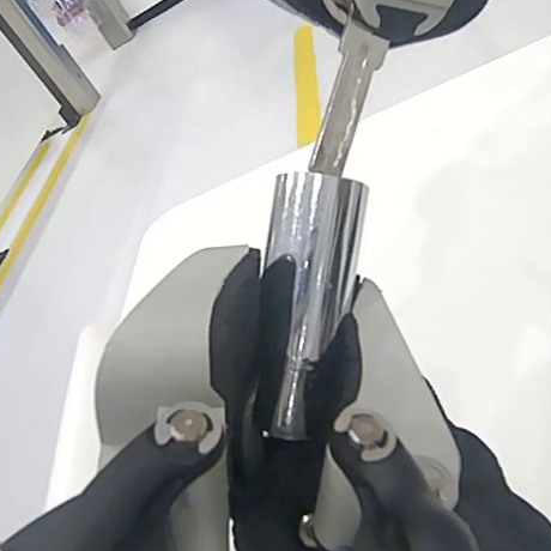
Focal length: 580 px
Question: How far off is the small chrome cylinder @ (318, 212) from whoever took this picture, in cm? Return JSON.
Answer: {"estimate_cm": 11.0}

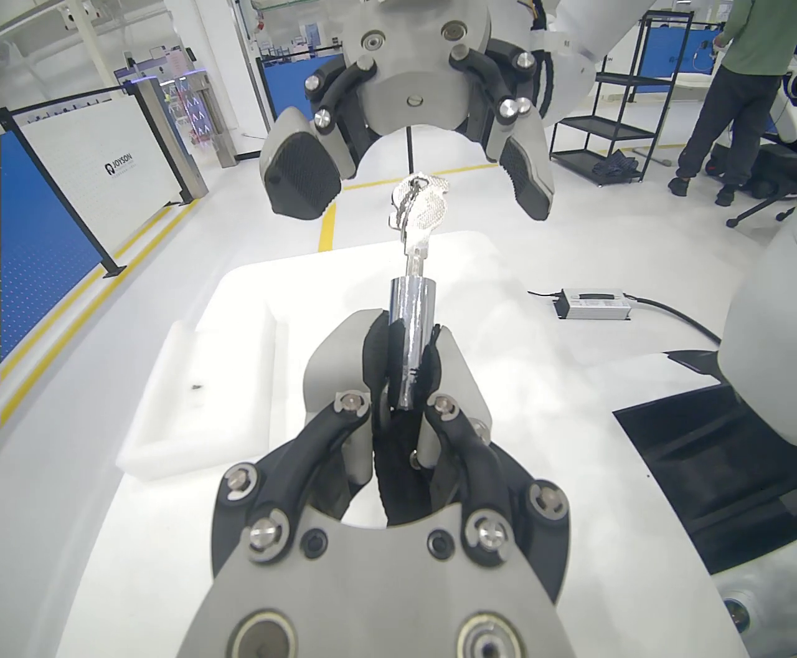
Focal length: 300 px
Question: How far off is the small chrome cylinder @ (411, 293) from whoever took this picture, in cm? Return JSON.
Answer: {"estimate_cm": 11.5}

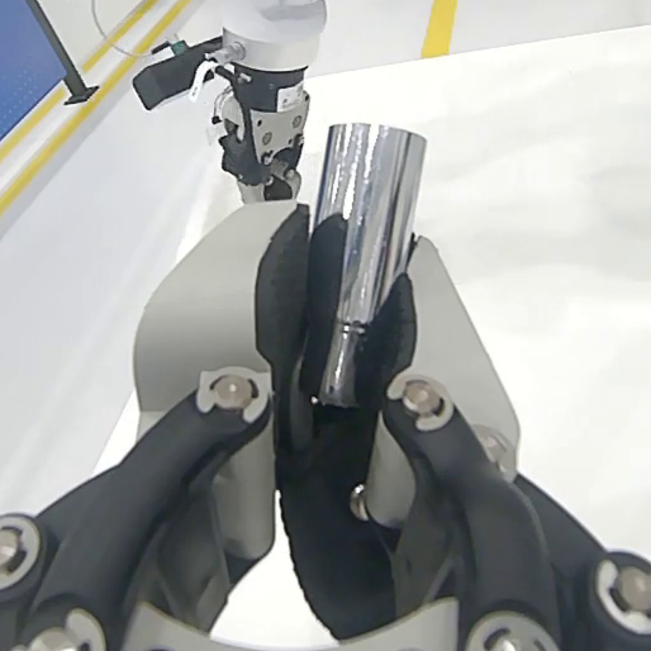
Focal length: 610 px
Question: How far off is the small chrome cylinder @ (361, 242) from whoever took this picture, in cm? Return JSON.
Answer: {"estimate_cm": 10.8}

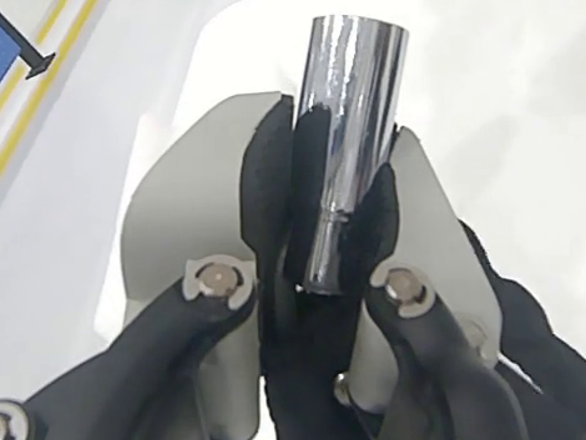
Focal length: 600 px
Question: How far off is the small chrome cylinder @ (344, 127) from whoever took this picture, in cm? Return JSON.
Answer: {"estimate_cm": 10.8}

